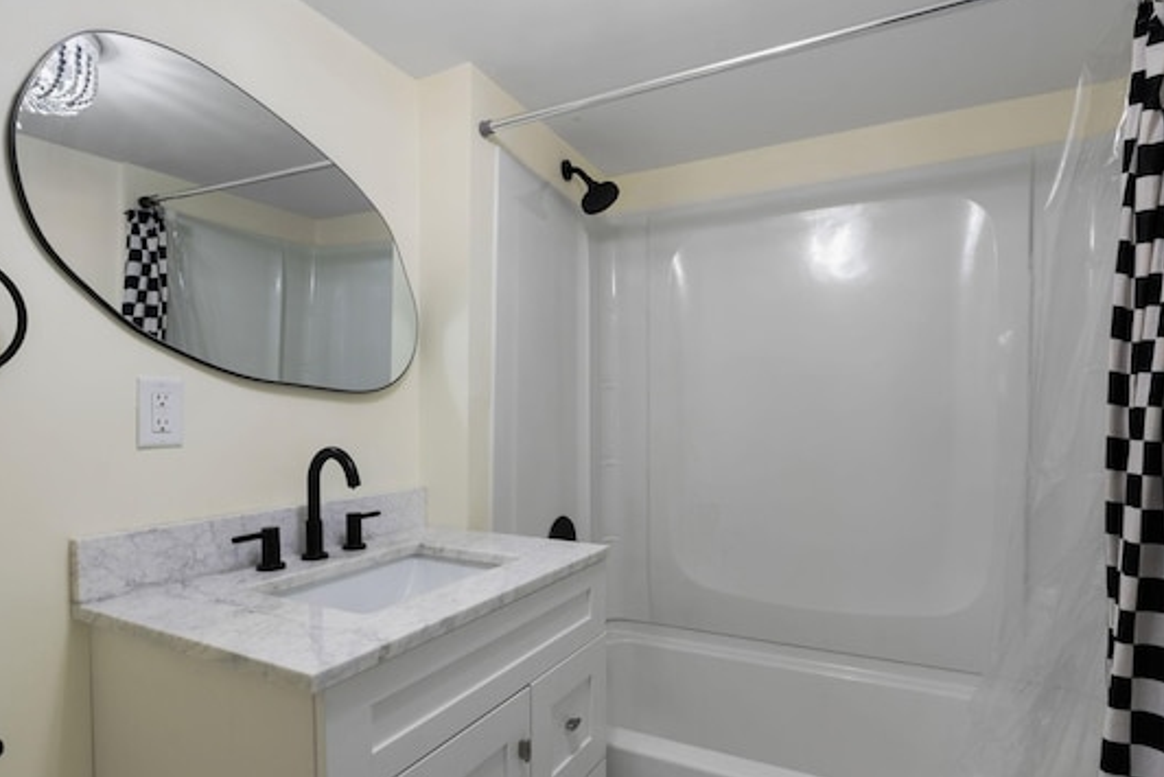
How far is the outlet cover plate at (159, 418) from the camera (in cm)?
113.5
